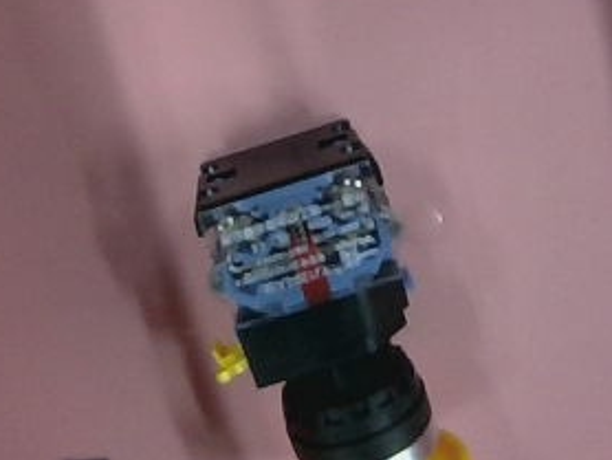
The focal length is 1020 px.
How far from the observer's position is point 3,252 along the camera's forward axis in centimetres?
21.0

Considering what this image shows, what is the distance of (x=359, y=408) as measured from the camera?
19.9cm

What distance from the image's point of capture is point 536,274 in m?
0.23

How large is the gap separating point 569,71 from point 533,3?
1.7cm

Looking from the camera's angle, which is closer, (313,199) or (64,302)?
(313,199)

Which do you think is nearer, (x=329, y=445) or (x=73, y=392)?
(x=329, y=445)

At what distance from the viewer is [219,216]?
185mm

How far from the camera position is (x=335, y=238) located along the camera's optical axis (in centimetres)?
18.6

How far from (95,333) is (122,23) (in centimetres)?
6.6

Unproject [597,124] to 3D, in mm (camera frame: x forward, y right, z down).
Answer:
(214, 62, -22)

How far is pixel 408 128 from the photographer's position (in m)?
0.21

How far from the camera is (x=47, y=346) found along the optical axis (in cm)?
21.9

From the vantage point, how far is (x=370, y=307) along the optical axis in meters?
0.19

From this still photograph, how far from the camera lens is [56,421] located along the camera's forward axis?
0.740 ft

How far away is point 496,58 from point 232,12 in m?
0.06

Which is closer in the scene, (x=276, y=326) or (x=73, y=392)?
(x=276, y=326)

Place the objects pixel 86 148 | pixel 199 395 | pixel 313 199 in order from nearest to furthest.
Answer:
pixel 313 199 < pixel 86 148 < pixel 199 395

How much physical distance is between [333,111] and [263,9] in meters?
0.03

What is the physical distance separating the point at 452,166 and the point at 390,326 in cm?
3.9

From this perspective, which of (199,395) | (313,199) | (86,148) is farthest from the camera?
(199,395)

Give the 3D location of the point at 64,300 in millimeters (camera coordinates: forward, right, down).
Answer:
(216, -50, 14)

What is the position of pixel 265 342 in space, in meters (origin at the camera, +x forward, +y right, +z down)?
(0.191, -0.007, 0.020)

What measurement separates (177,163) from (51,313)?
42 mm
